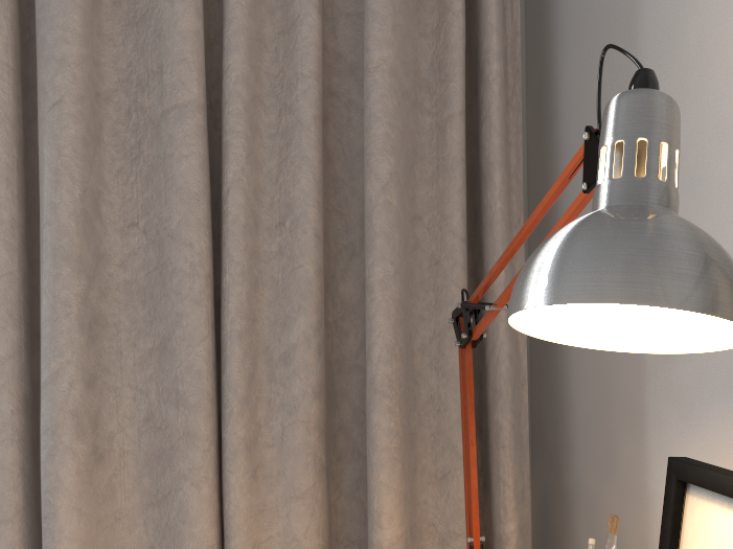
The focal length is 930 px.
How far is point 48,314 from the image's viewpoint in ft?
3.62

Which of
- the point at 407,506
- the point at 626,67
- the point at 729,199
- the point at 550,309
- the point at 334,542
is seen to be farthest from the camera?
the point at 334,542

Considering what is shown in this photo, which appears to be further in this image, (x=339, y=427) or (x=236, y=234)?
(x=339, y=427)

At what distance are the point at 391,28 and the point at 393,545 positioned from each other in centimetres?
65

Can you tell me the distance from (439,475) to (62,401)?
49cm

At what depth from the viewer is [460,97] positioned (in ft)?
4.09

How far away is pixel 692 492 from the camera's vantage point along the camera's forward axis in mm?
784

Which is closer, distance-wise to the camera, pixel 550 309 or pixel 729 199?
pixel 550 309

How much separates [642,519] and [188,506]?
0.55 m

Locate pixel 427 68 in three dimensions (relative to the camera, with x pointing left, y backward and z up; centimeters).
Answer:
(-8, -128, 28)

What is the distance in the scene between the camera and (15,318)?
1.13 m

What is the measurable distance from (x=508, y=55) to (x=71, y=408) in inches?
28.6

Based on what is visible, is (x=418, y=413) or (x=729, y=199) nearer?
(x=729, y=199)

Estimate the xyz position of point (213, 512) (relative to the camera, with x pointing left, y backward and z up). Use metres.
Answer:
(0.19, -1.15, -0.30)

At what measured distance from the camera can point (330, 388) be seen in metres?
1.25

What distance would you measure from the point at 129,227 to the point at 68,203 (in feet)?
0.31

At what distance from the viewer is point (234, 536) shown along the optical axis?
1145 mm

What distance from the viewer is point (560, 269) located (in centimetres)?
59

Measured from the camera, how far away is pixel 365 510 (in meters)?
1.25

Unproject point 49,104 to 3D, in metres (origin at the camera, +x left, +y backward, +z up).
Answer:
(0.37, -1.12, 0.20)

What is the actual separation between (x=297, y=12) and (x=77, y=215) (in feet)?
1.27

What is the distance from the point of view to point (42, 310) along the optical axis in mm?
1110

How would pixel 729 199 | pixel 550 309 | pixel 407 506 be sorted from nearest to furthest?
pixel 550 309, pixel 729 199, pixel 407 506
